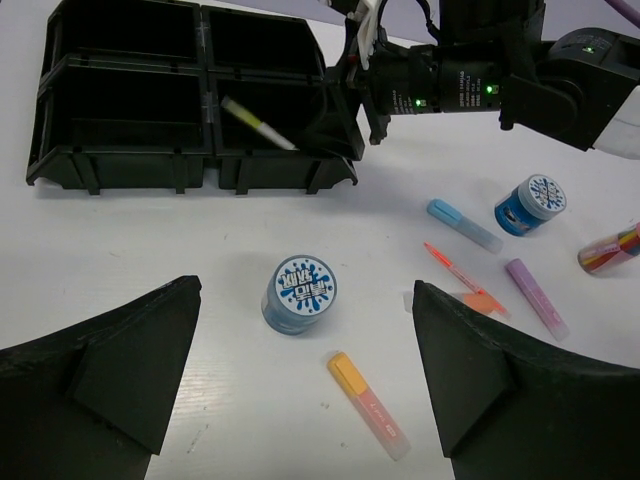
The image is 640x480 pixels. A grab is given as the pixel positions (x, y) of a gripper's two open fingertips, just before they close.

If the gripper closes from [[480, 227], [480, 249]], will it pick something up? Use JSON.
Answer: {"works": true}

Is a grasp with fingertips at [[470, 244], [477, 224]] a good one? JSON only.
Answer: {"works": true}

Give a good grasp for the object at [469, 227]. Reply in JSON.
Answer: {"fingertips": [[456, 242], [465, 209]]}

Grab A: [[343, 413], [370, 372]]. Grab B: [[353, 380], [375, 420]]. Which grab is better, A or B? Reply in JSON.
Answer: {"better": "A", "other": "too_narrow"}

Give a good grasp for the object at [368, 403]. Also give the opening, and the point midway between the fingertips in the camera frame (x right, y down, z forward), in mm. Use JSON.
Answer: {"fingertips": [[349, 414], [378, 386]], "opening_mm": 45, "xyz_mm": [47, 164, 411]}

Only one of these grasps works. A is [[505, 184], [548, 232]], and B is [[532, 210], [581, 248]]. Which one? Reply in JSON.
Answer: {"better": "A", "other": "finger_hits_object"}

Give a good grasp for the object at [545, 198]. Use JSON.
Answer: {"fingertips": [[511, 181], [551, 227]]}

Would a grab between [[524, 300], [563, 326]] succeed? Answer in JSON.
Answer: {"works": false, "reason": "slips"}

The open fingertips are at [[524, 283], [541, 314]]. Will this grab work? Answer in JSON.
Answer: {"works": false, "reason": "too_narrow"}

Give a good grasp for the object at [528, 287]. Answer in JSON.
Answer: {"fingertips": [[529, 320], [553, 301]]}

